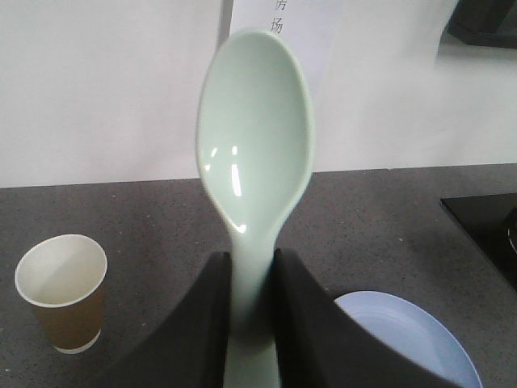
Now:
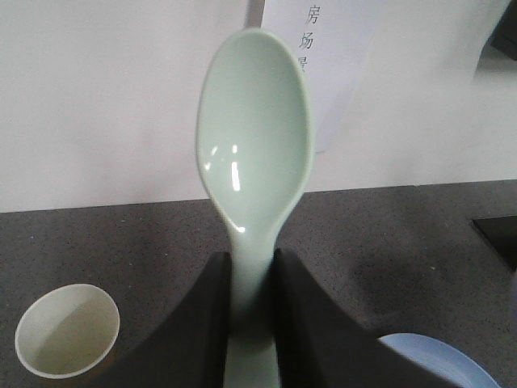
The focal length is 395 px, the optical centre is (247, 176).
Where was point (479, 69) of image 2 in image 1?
[439, 54]
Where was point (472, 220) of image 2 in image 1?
[441, 199]
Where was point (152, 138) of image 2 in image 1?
[140, 118]
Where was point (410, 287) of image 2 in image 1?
[379, 255]
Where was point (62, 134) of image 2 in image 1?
[58, 113]
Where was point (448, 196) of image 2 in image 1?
[419, 178]
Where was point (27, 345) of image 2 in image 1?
[24, 283]
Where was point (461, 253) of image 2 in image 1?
[428, 227]
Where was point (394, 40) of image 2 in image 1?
[358, 28]
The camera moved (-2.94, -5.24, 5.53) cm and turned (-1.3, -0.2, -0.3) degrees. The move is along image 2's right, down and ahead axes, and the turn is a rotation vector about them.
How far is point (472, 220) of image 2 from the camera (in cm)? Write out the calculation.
Match in image 1: (441, 199)
Lens distortion: small
With the camera's turn undone = (441, 199) rotated by (1.3, 0.2, 0.3) degrees = (442, 191)
Shift in x = 442 − 472 = -30 px
Pixels from centre = 442 − 247 = 195 px
Depth = (focal length × move right − pixels from centre × move ahead) ÷ shift = (395 × (-2.94) − 195 × 5.53) ÷ (-30) = (-1161.3 − 1078.35) ÷ (-30) = -2239.65 ÷ (-30) = 74.7 cm
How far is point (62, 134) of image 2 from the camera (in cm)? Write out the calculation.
Match in image 1: (58, 113)
Lens distortion: small
With the camera's turn undone = (58, 113) rotated by (1.3, 0.2, 0.3) degrees = (59, 103)
Shift in y = 103 − 134 = -31 px
Pixels from centre = 103 − 176 = -73 px
Depth = (focal length × move down − pixels from centre × move ahead) ÷ shift = (395 × (-5.24) − (-73) × 5.53) ÷ (-31) = (-2069.8 − (-403.69)) ÷ (-31) = -1666.11 ÷ (-31) = 53.7 cm
